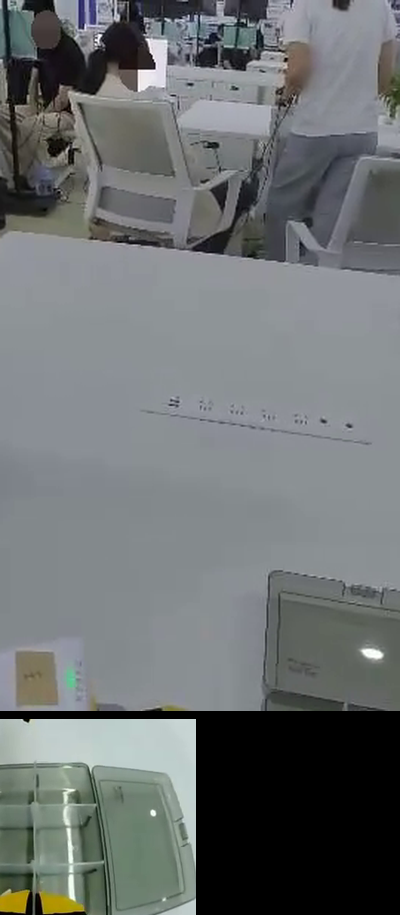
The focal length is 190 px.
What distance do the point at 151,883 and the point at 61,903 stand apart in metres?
0.124

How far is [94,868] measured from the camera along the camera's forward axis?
0.176m

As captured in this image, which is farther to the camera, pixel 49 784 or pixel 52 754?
pixel 52 754

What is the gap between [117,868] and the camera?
181mm

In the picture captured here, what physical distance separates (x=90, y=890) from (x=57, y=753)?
190 millimetres

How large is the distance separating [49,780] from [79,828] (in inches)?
2.62

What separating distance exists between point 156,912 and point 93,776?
15.7 centimetres

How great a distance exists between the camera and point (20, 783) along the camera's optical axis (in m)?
0.202

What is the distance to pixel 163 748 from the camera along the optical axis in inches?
12.82

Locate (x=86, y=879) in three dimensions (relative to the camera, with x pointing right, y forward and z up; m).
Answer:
(-0.009, 0.192, -0.066)

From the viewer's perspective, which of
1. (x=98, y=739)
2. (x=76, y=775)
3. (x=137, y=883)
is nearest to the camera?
(x=137, y=883)

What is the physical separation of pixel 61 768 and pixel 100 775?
0.047 metres

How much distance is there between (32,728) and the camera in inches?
10.65

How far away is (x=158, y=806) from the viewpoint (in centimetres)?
22.9

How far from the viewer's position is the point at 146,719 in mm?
359

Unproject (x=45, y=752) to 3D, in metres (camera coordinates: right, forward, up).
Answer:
(-0.073, 0.253, 0.094)

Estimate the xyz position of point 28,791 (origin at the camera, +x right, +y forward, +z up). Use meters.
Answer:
(-0.085, 0.217, 0.032)

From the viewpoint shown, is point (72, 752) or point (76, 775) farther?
point (72, 752)

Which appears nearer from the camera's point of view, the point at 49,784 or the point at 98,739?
the point at 49,784

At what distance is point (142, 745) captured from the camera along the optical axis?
0.313 metres

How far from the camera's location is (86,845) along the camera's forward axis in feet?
0.677

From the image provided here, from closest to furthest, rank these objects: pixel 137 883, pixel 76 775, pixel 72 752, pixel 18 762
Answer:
pixel 137 883 → pixel 76 775 → pixel 18 762 → pixel 72 752

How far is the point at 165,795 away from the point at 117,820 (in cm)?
8.5
